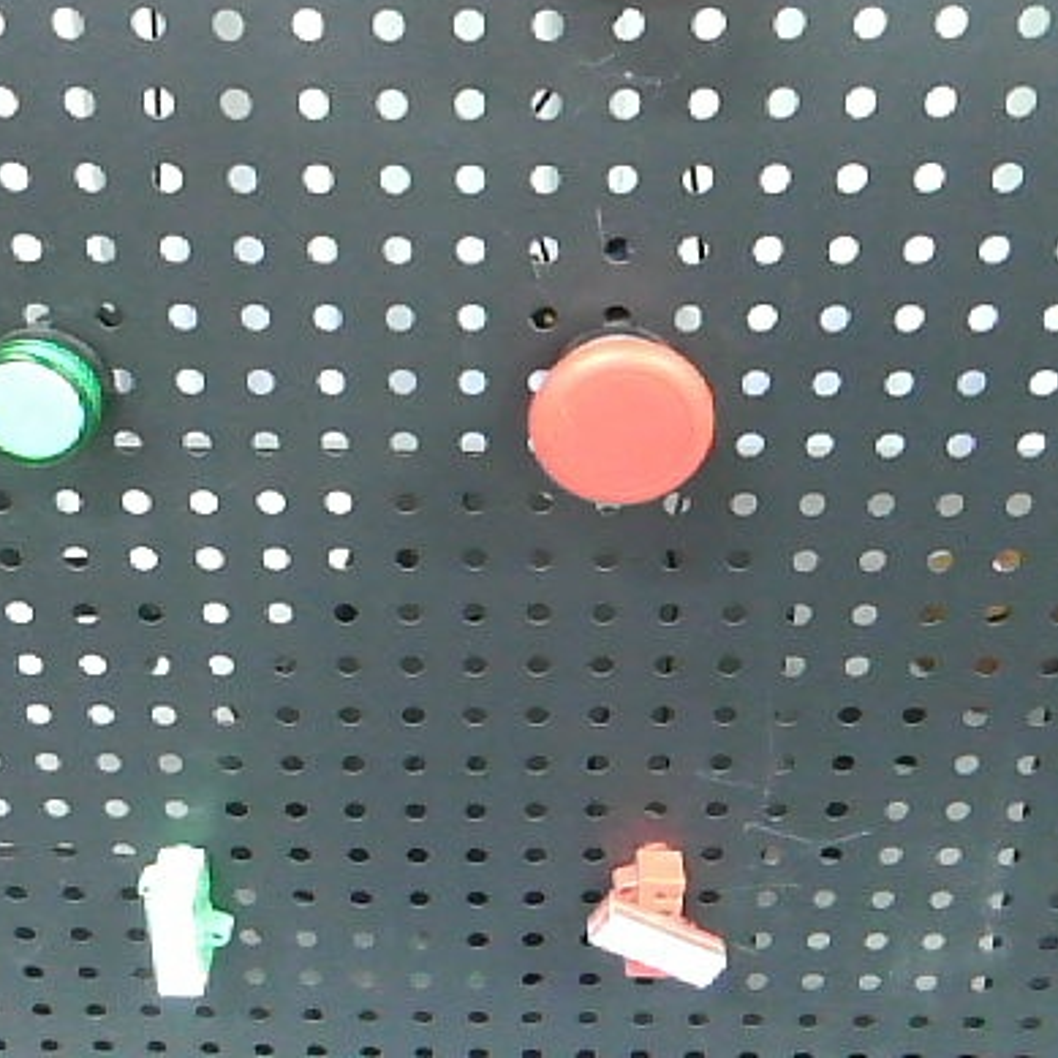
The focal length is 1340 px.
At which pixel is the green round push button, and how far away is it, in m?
(28, 398), 0.287 m
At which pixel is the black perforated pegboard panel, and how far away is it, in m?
(985, 667), 0.334 m
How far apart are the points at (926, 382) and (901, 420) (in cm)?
1.0
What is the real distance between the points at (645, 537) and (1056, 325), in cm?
10.3
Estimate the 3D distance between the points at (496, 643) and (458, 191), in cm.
11.5
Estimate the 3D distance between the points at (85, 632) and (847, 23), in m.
0.225
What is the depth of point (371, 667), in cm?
33.4
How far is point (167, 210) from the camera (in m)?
0.281
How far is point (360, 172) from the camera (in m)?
0.278
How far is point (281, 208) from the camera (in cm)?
28.1
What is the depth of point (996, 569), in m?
0.321
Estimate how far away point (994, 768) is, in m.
0.349
